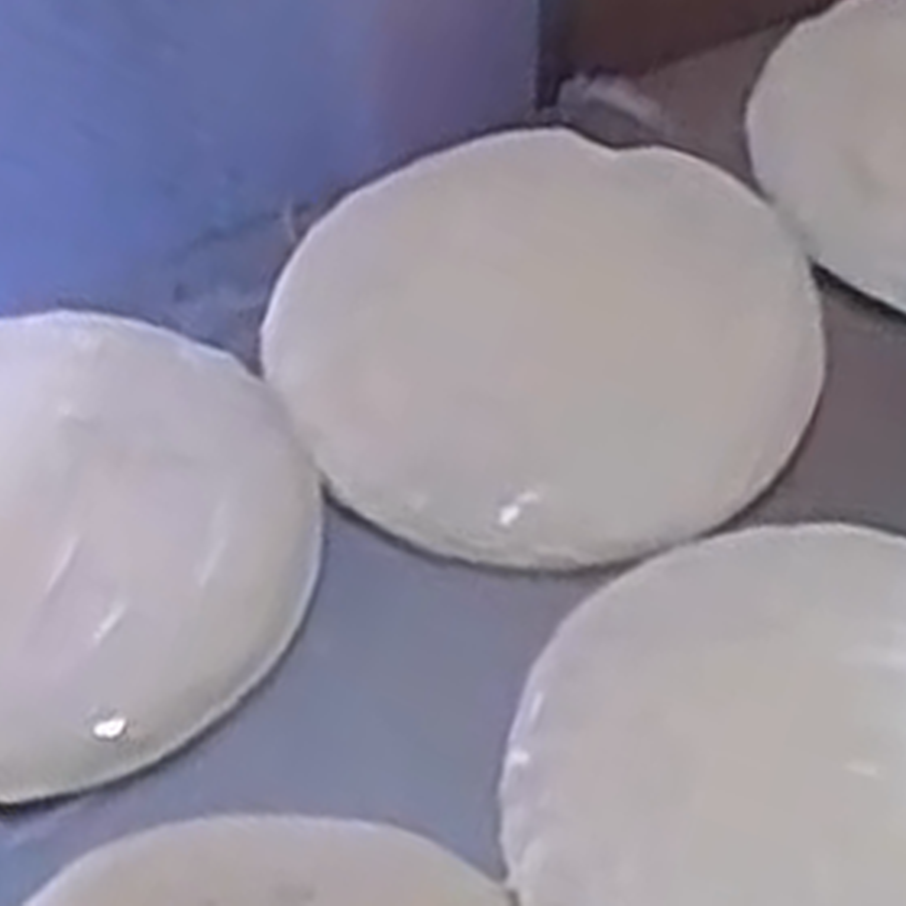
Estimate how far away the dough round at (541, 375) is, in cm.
84.8
